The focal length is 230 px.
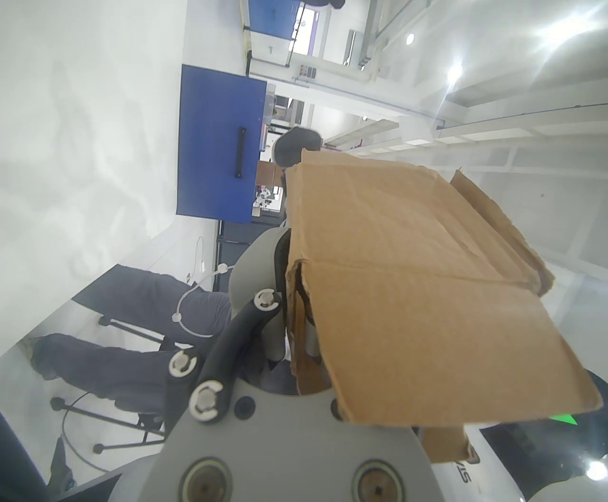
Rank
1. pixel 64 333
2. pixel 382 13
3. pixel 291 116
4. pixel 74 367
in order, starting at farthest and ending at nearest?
1. pixel 291 116
2. pixel 382 13
3. pixel 64 333
4. pixel 74 367

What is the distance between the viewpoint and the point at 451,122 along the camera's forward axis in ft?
17.863

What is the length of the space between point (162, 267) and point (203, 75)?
2.145m

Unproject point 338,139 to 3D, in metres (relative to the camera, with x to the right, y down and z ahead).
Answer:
(1.404, -3.600, 7.349)

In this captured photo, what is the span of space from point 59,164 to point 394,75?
778.0 centimetres

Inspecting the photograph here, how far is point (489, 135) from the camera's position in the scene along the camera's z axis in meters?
4.680

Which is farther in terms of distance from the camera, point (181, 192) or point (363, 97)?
point (363, 97)

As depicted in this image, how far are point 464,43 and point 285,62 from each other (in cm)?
384.7

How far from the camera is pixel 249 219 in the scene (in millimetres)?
717

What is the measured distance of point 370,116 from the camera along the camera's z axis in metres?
6.217

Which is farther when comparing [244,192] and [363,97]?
[363,97]

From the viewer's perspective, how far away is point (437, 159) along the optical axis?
19.120ft

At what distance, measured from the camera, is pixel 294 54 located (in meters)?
5.366

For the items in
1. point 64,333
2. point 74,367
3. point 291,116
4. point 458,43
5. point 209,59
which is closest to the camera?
point 74,367

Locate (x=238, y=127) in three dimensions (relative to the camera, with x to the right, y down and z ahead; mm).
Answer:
(-158, -344, 627)

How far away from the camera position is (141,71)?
32.8cm

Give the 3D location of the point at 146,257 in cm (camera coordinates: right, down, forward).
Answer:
(-128.8, 6.2, 192.7)

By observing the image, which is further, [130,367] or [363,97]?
[363,97]

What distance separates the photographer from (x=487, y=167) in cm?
492.6

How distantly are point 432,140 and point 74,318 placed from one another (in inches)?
275.91

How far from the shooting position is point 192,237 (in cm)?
337.1

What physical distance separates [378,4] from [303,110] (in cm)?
292.2

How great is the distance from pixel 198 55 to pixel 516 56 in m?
5.256
